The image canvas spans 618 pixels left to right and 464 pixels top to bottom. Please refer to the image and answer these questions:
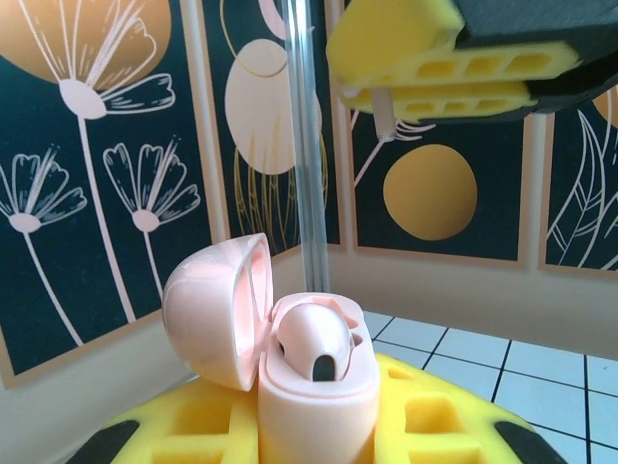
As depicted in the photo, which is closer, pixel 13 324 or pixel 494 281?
pixel 13 324

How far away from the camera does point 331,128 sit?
817 mm

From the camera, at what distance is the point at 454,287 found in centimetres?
74.9

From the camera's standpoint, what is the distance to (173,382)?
611 millimetres

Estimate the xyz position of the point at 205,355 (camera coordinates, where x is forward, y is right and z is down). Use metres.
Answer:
(0.063, -0.017, 0.020)

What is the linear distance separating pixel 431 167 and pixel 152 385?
59.1 centimetres

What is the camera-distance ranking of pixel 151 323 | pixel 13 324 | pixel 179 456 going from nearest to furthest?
pixel 179 456
pixel 13 324
pixel 151 323

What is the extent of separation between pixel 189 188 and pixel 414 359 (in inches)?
17.20

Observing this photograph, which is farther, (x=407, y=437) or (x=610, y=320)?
(x=610, y=320)

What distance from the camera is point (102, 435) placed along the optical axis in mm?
59

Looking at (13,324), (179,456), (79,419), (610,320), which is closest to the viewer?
(179,456)

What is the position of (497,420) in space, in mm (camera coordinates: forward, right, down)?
(62, 30, 30)

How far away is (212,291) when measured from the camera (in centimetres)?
6.4

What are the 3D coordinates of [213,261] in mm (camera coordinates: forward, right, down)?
(70, -17, 5)

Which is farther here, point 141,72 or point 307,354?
point 141,72

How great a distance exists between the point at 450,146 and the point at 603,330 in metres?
0.388

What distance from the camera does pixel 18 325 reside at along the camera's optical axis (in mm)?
435

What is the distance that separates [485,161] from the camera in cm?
67.2

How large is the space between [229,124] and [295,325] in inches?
25.93

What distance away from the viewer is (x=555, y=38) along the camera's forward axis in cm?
9.2

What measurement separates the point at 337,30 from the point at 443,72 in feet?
0.107

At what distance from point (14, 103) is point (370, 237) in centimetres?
62.1

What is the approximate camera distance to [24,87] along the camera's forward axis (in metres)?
0.425
